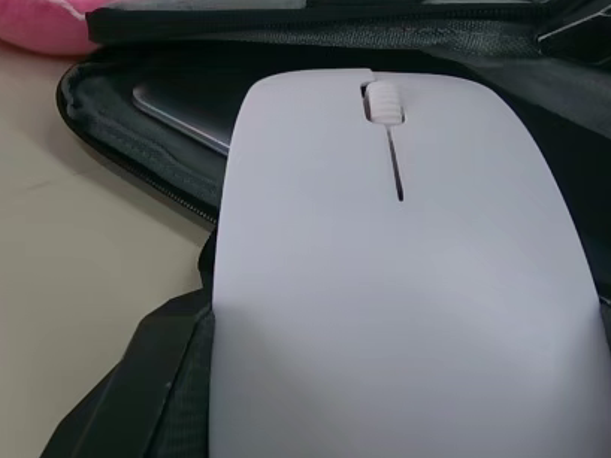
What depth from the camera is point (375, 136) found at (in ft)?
0.31

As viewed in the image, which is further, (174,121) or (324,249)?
(174,121)

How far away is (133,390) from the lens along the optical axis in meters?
0.06

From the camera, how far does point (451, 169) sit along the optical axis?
8.9cm

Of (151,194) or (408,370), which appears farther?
(151,194)

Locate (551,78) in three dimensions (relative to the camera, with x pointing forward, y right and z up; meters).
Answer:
(0.155, 0.067, 0.041)

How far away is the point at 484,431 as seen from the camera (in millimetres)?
65

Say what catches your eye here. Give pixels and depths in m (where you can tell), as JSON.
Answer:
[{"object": "mouse", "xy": [399, 369], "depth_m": 0.068}, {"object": "silver laptop", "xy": [183, 108]}]

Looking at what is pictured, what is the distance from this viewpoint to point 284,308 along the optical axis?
7.3 cm

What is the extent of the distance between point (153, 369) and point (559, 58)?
13.5 cm

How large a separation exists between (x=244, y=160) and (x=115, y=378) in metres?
0.04

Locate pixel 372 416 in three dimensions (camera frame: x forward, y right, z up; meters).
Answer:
(0.066, 0.008, -0.021)

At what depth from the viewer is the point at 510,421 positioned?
65mm

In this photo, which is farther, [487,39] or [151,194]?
[151,194]

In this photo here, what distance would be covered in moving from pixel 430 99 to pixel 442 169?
21 millimetres

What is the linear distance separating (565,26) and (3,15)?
0.27 m

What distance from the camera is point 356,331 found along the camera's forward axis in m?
0.07

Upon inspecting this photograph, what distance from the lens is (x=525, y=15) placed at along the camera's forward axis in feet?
0.50
